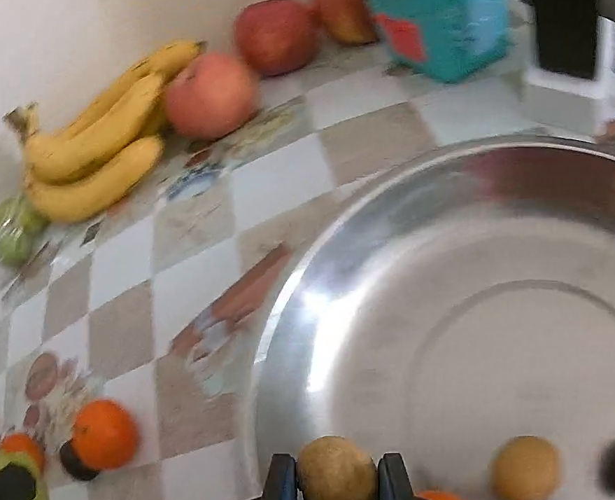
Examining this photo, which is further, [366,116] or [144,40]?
[144,40]

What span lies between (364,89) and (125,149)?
0.20 m

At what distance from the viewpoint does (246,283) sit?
0.783 ft

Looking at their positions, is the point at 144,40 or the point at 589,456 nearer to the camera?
the point at 589,456

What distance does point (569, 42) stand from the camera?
18.0cm

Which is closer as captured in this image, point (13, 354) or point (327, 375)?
point (327, 375)

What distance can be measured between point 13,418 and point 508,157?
15.58 inches

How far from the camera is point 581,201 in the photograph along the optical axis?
0.17 m

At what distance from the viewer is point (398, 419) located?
0.17 metres

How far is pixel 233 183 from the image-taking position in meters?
0.29

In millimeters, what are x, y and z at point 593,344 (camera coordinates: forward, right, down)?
(148, 120, 33)

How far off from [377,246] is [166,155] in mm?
247

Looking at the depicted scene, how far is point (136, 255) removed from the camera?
0.30 meters

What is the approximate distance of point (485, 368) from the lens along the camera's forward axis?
16.2 centimetres

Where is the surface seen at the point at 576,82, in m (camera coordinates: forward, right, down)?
(0.196, 0.146, -0.105)

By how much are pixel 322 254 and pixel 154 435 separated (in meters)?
0.14

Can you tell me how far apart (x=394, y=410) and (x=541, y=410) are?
0.06 m

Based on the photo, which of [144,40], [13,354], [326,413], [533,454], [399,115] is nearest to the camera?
[533,454]

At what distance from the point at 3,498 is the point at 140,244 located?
21.0cm

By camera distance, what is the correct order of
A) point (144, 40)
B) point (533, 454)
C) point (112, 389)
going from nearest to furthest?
point (533, 454) < point (112, 389) < point (144, 40)

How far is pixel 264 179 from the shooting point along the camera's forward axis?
0.28 meters

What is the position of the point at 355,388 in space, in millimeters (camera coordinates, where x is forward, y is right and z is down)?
(178, 21, 60)

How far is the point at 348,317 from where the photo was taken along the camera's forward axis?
19.3 cm
